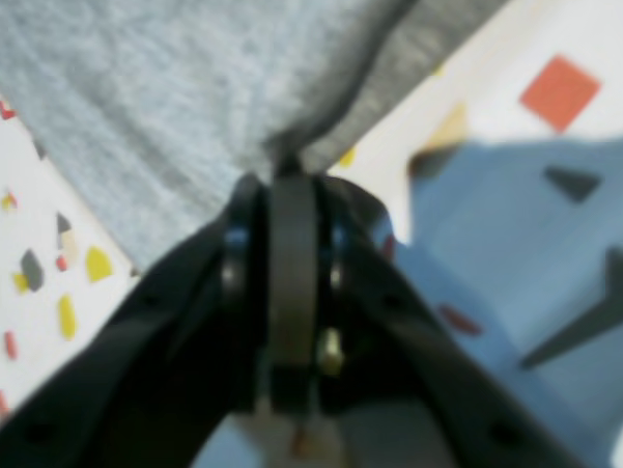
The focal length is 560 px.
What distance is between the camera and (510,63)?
97 millimetres

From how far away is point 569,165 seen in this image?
93 millimetres

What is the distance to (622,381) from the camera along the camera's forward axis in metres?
0.09

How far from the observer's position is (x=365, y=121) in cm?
11.4

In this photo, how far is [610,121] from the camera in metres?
0.09

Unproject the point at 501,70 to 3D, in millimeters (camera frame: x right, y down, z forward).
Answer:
(32, -27, 98)

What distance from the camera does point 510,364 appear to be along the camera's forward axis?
0.10 metres

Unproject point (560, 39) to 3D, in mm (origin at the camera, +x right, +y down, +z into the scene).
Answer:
(39, -31, 92)

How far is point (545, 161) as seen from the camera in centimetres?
9.5

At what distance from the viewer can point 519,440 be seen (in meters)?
0.07

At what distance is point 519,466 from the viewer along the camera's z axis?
6.1 centimetres

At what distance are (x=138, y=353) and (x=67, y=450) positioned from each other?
1.7 cm

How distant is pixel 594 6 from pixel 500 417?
0.06 m

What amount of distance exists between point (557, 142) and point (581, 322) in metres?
0.03

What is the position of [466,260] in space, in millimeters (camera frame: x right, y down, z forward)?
(28, 5, 103)

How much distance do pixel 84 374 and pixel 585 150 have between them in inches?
3.20

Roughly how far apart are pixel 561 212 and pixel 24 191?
152 millimetres
